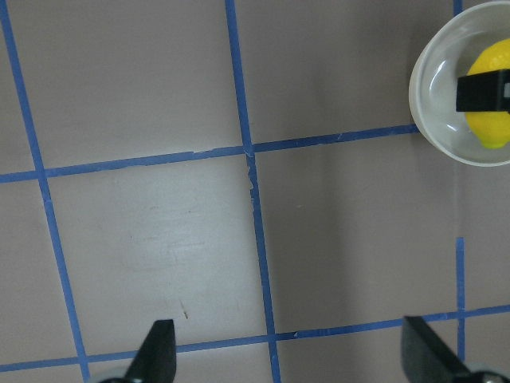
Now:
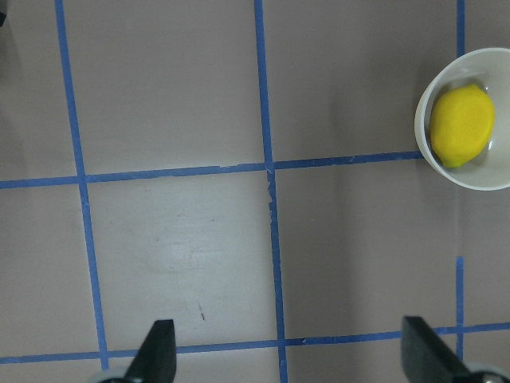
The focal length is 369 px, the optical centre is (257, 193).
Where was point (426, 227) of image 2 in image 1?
[423, 208]
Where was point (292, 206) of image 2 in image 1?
[275, 192]
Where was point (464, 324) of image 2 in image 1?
[466, 308]
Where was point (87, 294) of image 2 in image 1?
[58, 297]
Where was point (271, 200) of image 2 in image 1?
[252, 187]
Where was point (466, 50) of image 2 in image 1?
[465, 7]
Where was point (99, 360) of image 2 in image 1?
[78, 365]
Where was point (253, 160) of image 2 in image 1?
[229, 144]
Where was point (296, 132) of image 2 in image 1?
[276, 110]
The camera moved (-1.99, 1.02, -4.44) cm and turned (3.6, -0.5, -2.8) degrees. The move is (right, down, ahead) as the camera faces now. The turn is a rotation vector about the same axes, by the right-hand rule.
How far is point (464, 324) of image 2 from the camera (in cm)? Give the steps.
Match in image 1: (466, 308)
Lens distortion: small
With the camera's turn undone = (466, 308) rotated by (-3.6, 0.5, 2.8) degrees = (469, 345)
Shift in y = 345 - 324 = 21 px
Pixels from centre = 345 - 193 = 152 px
Depth = (focal length * move down - pixels from centre * move ahead) / shift = (369 * 1.02 - 152 * (-4.44)) / 21 = (376.38 - (-674.88)) / 21 = 1051.26 / 21 = 50.1 cm
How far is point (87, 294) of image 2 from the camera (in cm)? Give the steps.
Match in image 1: (58, 297)
Lens distortion: small
With the camera's turn undone = (58, 297) rotated by (-3.6, 0.5, 2.8) degrees = (53, 312)
Shift in x = 53 - 87 = -34 px
Pixels from centre = 53 - 257 = -204 px
Depth = (focal length * move right - pixels from centre * move ahead) / shift = (369 * (-1.99) - (-204) * (-4.44)) / (-34) = (-734.31 - 905.76) / (-34) = -1640.07 / (-34) = 48.2 cm
